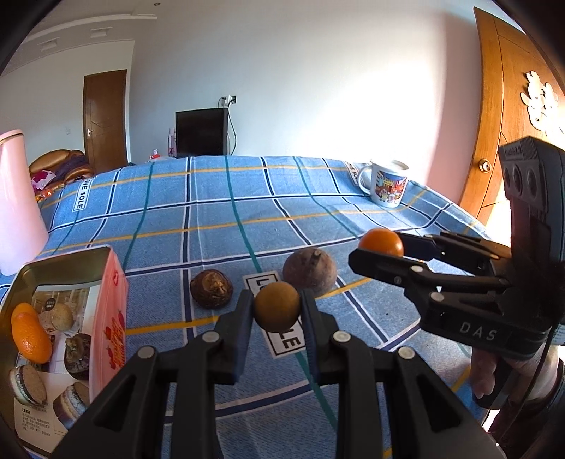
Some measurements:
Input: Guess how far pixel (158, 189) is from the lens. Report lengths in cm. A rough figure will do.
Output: 34 cm
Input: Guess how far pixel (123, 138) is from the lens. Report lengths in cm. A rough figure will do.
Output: 302 cm
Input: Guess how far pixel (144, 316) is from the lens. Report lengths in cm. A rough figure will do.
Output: 16 cm
